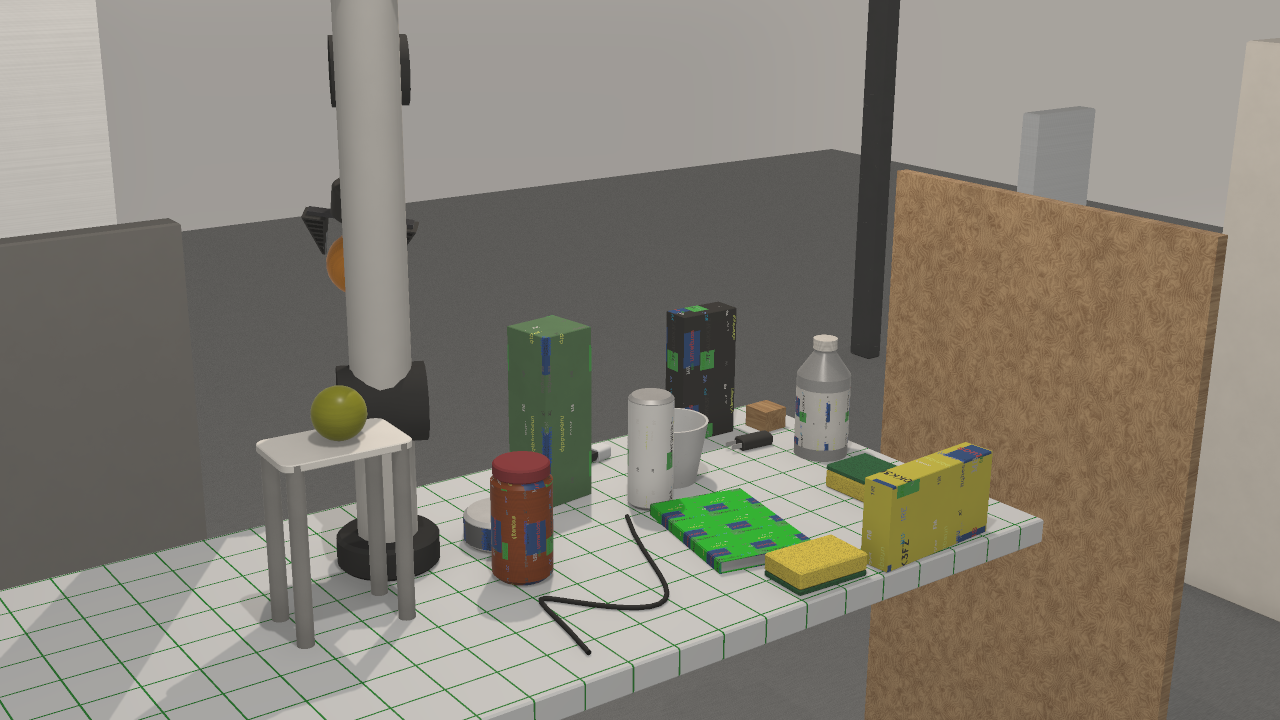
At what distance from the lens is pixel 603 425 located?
12.750 feet

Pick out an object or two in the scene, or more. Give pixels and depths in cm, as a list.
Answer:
- can [650, 447]: 171.7 cm

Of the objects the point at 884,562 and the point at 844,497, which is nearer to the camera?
the point at 884,562

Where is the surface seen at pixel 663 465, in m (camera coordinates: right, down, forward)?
(0.027, 0.120, 1.728)

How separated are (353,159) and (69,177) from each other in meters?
1.483

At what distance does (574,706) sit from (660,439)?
42.3 centimetres

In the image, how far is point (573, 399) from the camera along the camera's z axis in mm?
1734

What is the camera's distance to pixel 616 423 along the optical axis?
3901 millimetres

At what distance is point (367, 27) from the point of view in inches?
55.45

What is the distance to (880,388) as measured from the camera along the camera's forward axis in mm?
4192

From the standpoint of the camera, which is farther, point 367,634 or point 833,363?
point 833,363

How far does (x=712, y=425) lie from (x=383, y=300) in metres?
0.612

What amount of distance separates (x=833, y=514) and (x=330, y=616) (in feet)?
1.929

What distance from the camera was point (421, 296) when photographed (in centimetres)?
508.2

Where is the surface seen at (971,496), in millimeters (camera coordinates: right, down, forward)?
(363, 150, 1660)

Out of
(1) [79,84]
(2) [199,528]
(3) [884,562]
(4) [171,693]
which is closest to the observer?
(4) [171,693]

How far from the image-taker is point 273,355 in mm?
4436

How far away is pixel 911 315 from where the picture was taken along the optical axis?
221.1 cm
